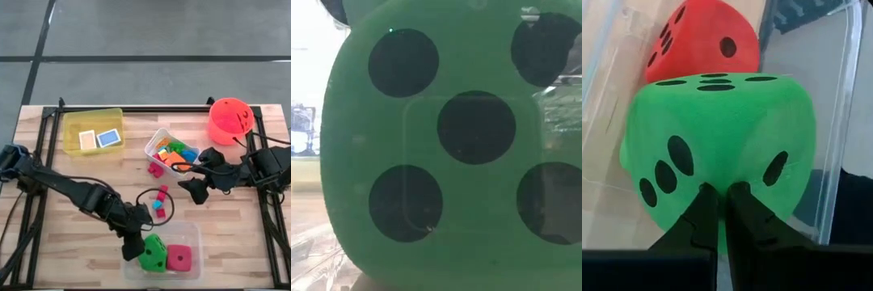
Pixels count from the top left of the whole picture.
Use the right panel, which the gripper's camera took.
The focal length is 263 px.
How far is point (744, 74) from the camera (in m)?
0.152
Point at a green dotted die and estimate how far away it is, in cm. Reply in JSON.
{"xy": [718, 130], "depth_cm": 10.4}
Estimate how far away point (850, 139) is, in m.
1.996
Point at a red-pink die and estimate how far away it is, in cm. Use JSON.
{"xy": [710, 40], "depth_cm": 21.7}
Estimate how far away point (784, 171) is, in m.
0.126
